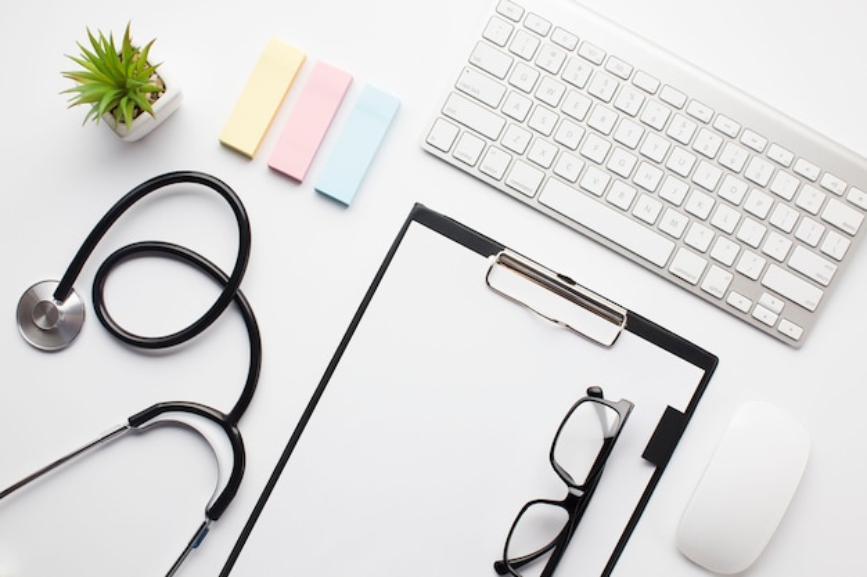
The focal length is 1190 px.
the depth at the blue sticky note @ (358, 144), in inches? 30.6 inches
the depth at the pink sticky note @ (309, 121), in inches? 30.6 inches
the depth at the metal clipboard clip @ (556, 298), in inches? 30.0 inches
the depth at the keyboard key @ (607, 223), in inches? 30.3 inches
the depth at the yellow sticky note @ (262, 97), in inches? 30.7 inches
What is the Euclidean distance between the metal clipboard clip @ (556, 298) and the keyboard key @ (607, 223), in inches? 2.3 inches
